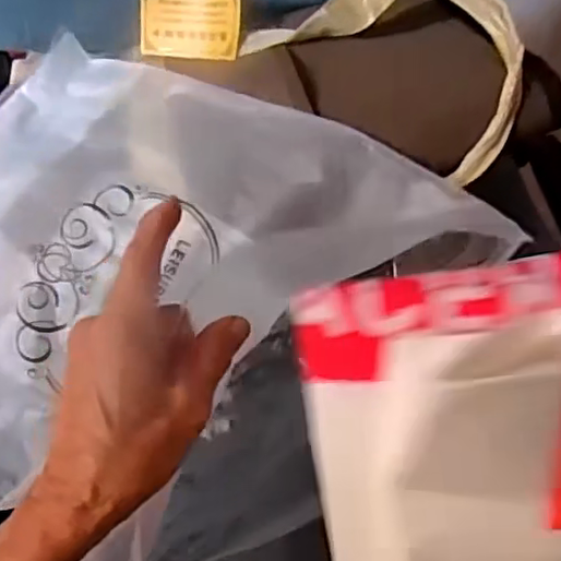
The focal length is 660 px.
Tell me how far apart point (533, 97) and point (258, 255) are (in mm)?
191

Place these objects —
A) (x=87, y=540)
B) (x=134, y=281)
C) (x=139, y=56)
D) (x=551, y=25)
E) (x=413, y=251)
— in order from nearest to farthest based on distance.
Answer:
(x=87, y=540)
(x=134, y=281)
(x=413, y=251)
(x=139, y=56)
(x=551, y=25)

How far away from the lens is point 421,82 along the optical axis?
567mm

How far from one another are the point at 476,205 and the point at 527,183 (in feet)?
0.778

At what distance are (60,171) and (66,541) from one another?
10.87 inches

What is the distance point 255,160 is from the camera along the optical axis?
0.412m

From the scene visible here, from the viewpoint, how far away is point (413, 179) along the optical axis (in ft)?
1.305

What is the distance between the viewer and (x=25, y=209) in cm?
43.4

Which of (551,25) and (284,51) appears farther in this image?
(551,25)

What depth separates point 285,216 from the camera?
1.340 ft

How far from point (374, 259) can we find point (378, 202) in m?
0.034

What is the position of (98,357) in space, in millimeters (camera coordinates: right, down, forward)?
(-74, 31, 262)

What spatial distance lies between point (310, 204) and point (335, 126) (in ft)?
0.164

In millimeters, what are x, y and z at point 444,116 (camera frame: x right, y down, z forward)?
(136, -137, 574)

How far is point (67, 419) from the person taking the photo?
10.36 inches

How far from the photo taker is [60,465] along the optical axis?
0.256 m

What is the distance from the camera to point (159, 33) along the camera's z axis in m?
0.543

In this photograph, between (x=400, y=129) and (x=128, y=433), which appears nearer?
(x=128, y=433)

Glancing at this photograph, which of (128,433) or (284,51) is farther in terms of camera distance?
(284,51)

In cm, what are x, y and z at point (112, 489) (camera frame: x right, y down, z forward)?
(-6.6, 8.2, 25.2)

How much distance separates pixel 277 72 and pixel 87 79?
154 millimetres

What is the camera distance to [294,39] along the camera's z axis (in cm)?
49.2

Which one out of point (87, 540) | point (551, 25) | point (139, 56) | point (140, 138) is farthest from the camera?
point (551, 25)
